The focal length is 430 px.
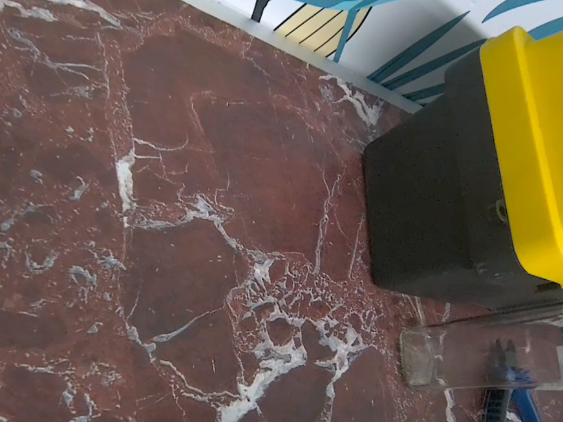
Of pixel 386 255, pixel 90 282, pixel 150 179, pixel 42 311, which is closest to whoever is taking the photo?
pixel 42 311

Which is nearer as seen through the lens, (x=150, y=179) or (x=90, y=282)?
(x=90, y=282)

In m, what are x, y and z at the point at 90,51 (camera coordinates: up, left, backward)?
(0.102, 0.134, -0.303)

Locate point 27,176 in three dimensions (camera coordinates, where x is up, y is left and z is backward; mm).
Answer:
(19, 152, -246)

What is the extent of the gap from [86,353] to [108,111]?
0.15 meters

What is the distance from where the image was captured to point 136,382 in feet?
0.81

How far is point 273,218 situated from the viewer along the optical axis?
0.36 metres

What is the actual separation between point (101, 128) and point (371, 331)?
279 millimetres

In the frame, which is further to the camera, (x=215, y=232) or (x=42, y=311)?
(x=215, y=232)

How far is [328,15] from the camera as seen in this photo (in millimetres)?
475

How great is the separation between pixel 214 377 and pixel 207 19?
0.913 feet

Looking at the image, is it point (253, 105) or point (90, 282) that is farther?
point (253, 105)

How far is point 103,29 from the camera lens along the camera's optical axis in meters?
0.32

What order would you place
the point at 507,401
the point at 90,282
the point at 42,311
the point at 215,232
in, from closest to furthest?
1. the point at 42,311
2. the point at 90,282
3. the point at 215,232
4. the point at 507,401

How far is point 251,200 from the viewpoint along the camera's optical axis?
0.36 m

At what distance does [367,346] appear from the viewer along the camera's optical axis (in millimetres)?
390

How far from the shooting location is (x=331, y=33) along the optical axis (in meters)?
0.49

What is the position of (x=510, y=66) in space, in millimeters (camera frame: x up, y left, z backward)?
(94, -160, -352)

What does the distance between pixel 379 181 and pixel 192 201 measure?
0.20 meters

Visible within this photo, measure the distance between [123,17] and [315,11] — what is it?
0.21 m

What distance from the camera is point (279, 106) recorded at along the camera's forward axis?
415 mm

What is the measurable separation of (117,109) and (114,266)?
106mm

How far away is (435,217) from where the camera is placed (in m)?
0.38
